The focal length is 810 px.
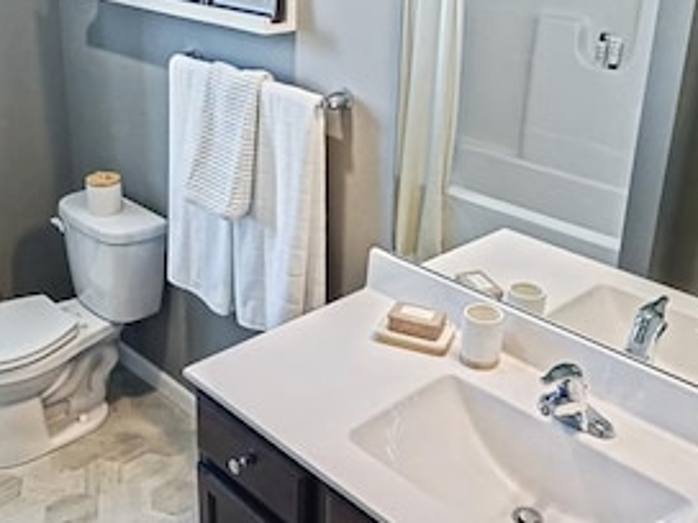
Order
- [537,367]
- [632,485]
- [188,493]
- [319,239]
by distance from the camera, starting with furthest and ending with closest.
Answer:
[188,493] > [319,239] > [537,367] > [632,485]

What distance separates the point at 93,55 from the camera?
2.61 m

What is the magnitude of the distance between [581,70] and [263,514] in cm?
98

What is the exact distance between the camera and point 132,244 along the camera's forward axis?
97.6 inches

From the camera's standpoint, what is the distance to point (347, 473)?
4.29 ft

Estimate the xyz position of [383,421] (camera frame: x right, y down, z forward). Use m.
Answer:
(0.06, 0.27, 1.46)

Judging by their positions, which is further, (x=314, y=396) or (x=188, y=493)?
(x=188, y=493)

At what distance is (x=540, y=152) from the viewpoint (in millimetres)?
1570

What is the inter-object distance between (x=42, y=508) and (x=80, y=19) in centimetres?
154

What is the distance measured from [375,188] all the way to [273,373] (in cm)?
56

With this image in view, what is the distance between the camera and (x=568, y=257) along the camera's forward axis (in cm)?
158

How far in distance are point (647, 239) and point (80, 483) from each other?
5.95 ft

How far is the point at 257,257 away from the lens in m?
2.13

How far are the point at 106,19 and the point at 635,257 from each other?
182cm

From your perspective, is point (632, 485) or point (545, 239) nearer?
point (632, 485)

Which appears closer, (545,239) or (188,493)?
(545,239)

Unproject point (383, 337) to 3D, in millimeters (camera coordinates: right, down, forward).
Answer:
(66, 146, 1651)

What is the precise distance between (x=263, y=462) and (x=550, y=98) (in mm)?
846

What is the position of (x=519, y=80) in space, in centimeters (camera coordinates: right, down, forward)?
(33, -35, 156)

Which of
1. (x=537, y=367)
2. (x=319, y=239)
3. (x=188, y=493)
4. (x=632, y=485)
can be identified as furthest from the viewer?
(x=188, y=493)

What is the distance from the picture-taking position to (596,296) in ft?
5.06

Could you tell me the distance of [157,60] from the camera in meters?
2.37

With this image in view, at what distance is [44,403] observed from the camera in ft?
8.41
